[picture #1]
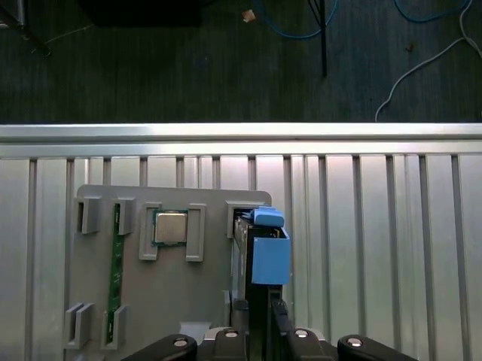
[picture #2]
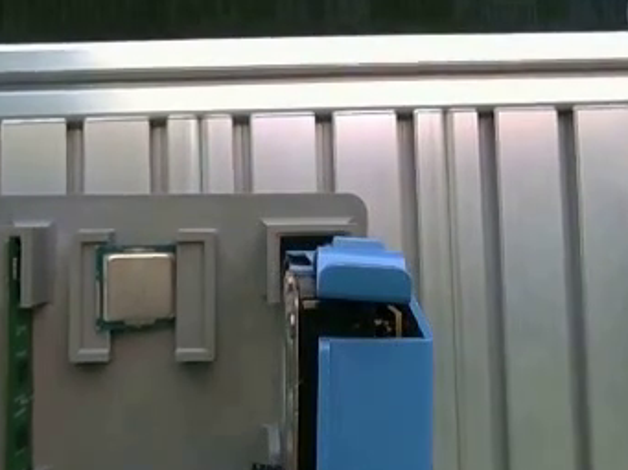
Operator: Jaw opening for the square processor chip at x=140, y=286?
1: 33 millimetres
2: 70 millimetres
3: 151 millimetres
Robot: 1
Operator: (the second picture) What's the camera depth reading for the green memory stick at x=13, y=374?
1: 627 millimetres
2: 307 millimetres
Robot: 2
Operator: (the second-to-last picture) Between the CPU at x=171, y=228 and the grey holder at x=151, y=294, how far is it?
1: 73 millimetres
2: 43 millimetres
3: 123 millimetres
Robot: 1
